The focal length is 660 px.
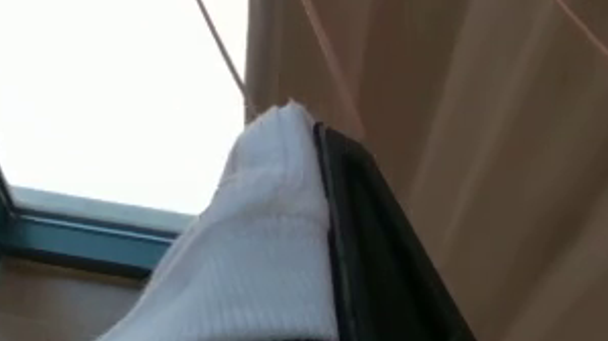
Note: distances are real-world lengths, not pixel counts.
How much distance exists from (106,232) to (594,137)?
3.489ft

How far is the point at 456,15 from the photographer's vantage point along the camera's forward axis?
543mm

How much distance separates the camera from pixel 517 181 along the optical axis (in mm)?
720

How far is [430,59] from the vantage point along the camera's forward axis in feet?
1.917

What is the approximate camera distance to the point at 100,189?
4.254ft

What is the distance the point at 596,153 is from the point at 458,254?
0.844 ft

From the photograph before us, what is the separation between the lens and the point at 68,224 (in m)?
1.422

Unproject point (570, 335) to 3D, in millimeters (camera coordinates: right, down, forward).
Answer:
(398, 249, 1013)

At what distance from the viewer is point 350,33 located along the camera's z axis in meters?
0.591

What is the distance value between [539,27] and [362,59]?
15.2 cm

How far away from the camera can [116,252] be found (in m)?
1.397

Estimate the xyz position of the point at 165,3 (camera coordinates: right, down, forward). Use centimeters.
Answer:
(-19.8, -24.1, 94.2)

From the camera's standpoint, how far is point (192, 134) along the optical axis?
112.9cm

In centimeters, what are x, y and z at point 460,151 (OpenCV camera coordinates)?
(15.7, -1.9, 67.9)

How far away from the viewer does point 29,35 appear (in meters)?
1.011
